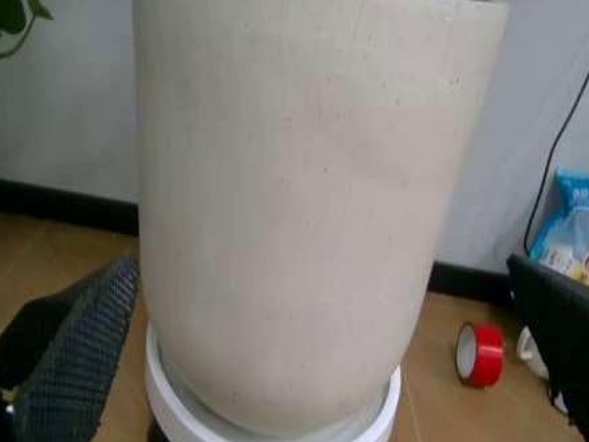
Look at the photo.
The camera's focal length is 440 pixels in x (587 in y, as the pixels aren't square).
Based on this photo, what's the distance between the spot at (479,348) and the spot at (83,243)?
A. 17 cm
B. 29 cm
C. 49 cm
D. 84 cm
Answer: D
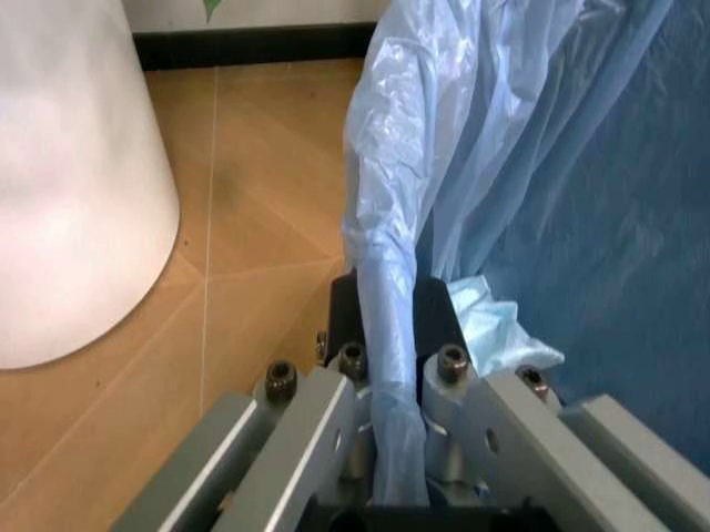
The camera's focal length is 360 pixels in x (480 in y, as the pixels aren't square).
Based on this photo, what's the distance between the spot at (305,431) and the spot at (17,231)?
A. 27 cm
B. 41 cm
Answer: B
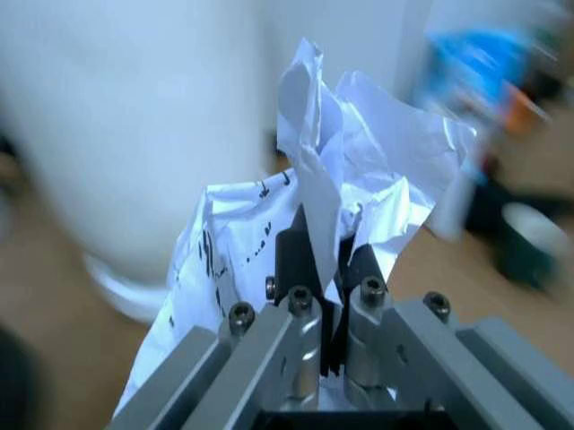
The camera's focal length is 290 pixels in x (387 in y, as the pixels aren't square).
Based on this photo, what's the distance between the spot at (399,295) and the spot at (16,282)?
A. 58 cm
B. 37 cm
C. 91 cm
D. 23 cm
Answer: C
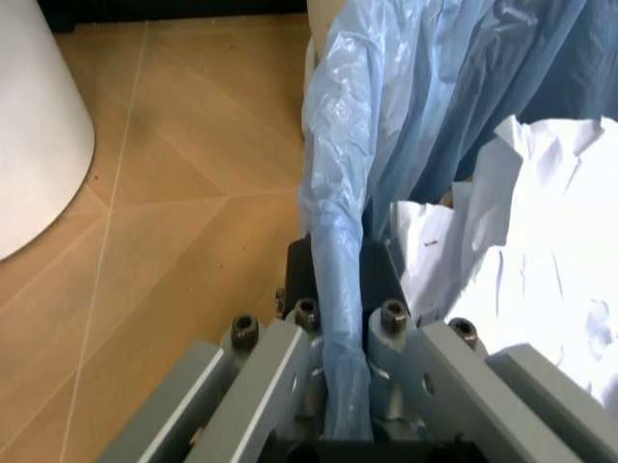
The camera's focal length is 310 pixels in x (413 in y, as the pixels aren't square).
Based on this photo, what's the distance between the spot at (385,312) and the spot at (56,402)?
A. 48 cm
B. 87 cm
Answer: A
